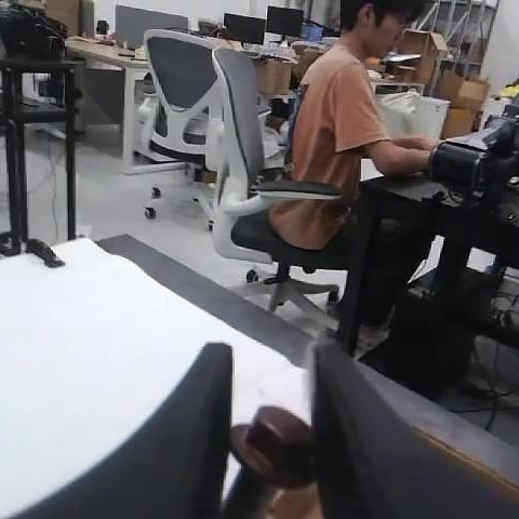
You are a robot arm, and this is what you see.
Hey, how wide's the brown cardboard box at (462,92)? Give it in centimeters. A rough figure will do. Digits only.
28
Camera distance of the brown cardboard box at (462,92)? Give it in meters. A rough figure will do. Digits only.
5.51
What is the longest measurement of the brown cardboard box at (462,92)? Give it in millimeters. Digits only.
488
